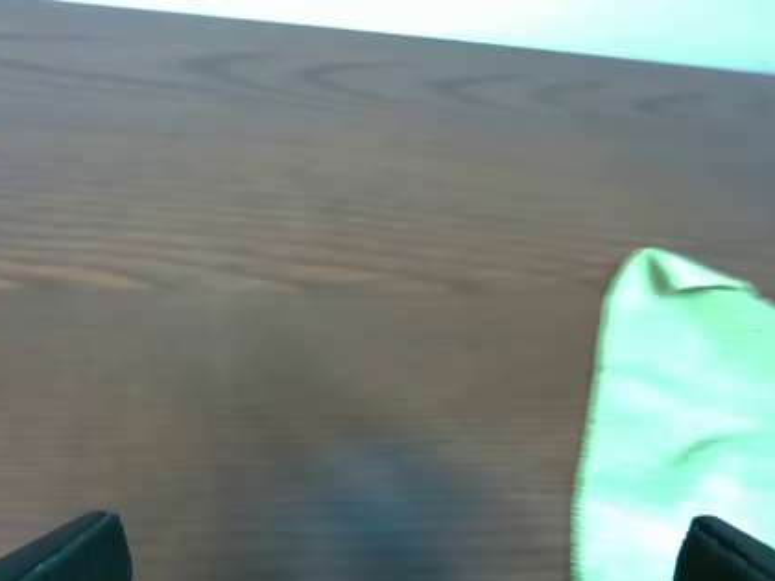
**Find the left/right offset of the cloth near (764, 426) relative to the tips of the gripper. Give it in metres. Leave out the unit. Use signs: + is right.**
+0.190

**How far forward, along the gripper's axis, is the cloth from the tips of the jaws, in metres? Leave out the unit.**
0.185

